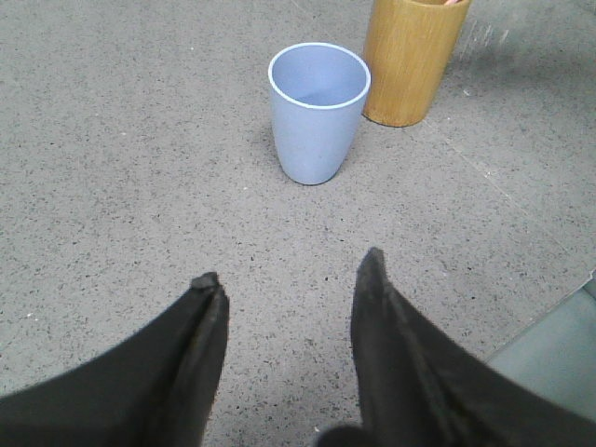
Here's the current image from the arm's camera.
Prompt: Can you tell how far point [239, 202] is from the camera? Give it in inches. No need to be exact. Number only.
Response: 16

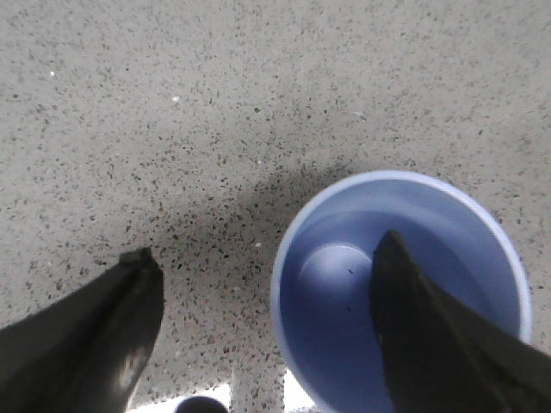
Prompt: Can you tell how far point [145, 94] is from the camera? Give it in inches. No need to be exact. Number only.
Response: 10

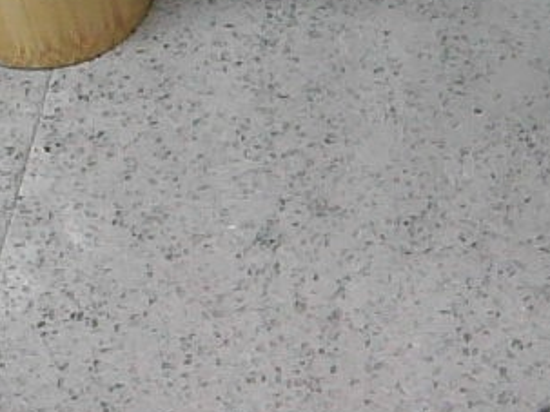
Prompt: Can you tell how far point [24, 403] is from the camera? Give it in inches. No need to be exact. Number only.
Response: 10

